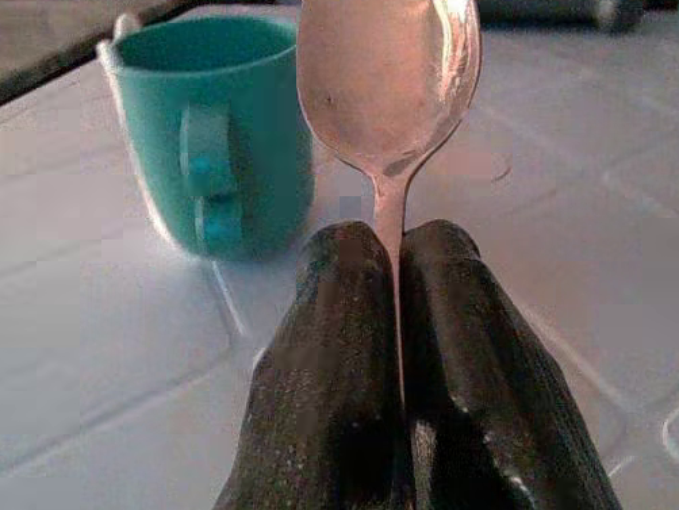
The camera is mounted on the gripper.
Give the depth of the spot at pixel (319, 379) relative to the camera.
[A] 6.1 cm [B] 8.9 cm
[A]
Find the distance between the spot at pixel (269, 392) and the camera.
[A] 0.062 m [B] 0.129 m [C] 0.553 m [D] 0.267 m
[A]
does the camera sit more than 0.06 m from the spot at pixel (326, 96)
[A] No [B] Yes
[B]
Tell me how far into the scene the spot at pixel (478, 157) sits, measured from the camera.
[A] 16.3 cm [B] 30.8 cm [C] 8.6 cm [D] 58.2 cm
[B]
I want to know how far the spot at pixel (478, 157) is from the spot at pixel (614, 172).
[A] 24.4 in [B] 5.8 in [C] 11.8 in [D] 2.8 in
[D]
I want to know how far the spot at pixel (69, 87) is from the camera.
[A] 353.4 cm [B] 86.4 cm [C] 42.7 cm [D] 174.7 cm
[C]
